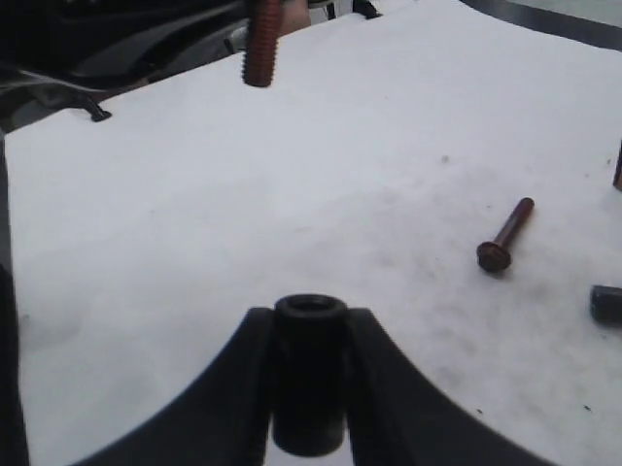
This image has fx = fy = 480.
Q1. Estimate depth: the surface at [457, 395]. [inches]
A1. 9.5

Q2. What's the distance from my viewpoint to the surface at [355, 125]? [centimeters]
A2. 46.5

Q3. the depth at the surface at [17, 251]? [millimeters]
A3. 399

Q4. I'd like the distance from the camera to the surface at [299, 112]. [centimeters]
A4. 50.6

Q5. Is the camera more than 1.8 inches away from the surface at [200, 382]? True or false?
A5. True.

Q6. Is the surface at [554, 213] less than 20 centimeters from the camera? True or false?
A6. False.

